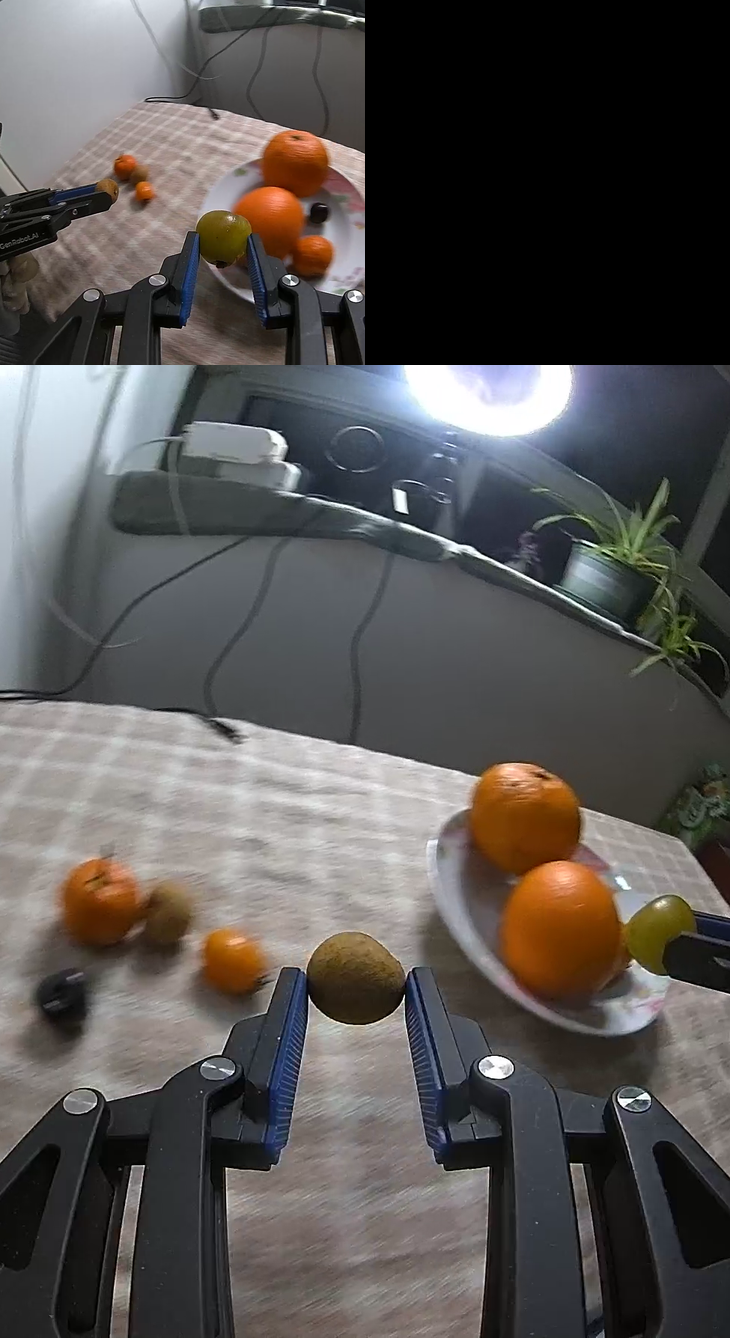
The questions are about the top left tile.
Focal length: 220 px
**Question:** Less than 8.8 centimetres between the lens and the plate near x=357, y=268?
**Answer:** No.

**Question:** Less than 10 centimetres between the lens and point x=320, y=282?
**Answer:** No.

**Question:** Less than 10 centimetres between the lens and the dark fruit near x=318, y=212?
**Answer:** No.

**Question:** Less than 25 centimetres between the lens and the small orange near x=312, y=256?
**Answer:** Yes.

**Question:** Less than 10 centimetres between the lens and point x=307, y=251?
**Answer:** No.

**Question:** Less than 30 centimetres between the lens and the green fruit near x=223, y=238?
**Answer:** Yes.

